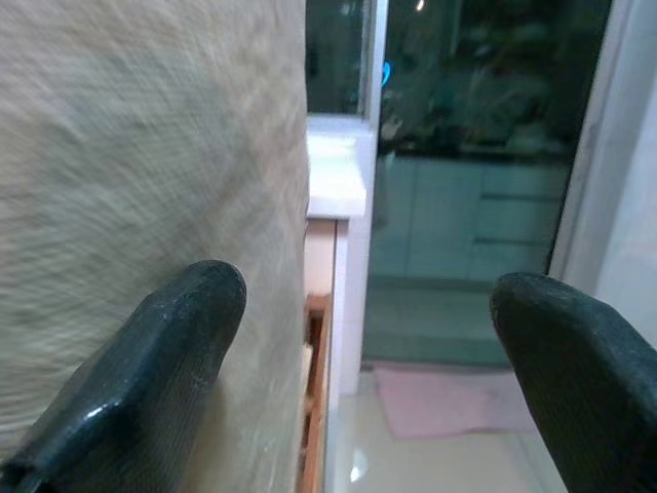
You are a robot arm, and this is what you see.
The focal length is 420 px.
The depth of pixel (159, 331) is 66 mm.
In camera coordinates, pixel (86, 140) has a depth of 72 mm.
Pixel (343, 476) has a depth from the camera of 960 mm.
